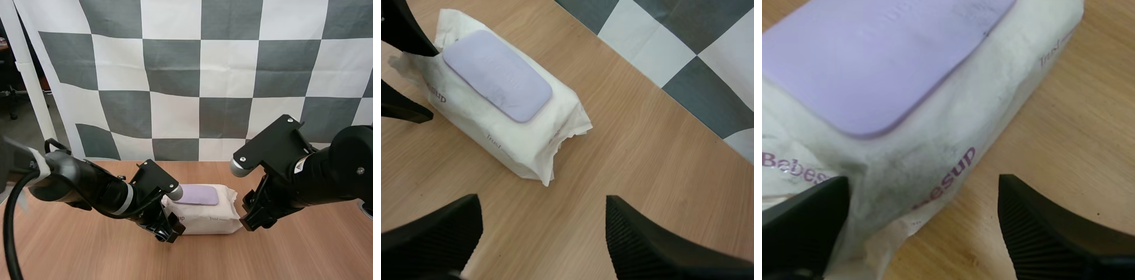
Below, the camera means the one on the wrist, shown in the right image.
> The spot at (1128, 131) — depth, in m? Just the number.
0.186
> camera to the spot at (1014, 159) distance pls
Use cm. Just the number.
17.5
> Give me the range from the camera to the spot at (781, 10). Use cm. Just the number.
20.7
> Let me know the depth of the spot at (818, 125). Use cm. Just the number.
9.2
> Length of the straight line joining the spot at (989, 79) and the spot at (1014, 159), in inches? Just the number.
3.2
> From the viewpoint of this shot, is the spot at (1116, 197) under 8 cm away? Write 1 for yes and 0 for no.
0
